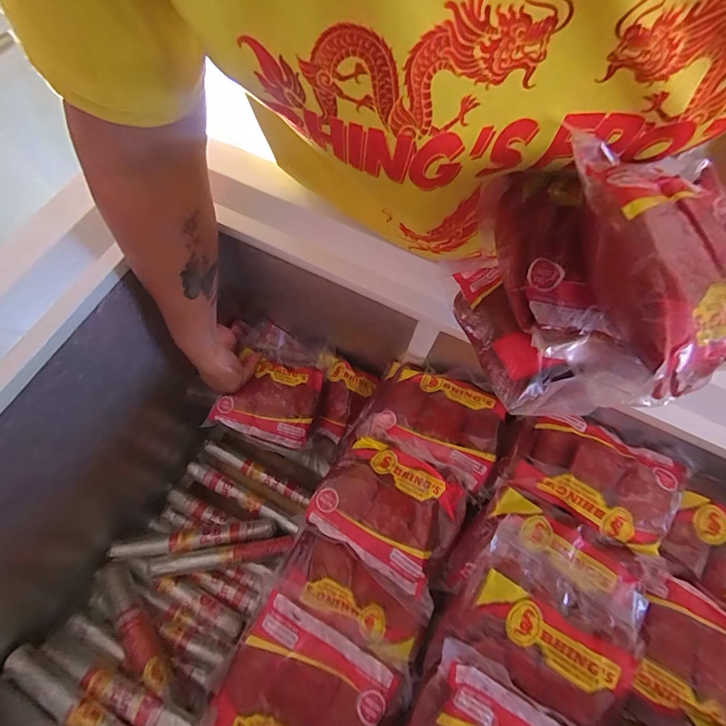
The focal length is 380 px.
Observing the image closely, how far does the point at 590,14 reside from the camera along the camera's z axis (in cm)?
13.7

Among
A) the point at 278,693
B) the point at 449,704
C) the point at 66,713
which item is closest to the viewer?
the point at 449,704

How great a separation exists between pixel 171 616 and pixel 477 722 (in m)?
0.474

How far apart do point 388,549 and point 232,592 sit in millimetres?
374

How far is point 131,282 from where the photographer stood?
377 mm

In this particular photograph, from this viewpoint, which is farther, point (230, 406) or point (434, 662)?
point (230, 406)

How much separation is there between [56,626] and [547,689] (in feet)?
1.955

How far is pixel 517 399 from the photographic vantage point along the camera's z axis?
0.218 m

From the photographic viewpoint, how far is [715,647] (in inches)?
11.83

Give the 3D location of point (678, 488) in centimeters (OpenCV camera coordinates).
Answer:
(26.9, 10.7, 32.4)

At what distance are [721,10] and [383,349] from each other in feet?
1.200

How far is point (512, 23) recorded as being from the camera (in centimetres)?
14.1

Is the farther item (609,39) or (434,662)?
(434,662)

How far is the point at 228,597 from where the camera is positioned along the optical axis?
56.8cm

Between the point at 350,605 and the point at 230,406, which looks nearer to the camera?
the point at 350,605

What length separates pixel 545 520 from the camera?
322mm

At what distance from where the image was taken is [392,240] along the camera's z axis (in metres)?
0.323

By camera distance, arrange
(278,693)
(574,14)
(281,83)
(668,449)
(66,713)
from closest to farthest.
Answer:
1. (574,14)
2. (281,83)
3. (278,693)
4. (668,449)
5. (66,713)

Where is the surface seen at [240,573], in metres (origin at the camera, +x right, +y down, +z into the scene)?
(-0.190, 0.327, 0.590)

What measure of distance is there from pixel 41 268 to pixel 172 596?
472 millimetres

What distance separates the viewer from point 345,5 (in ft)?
0.437

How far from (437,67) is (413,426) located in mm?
290

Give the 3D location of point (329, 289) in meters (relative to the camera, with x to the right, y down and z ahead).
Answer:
(-0.038, -0.083, 0.427)
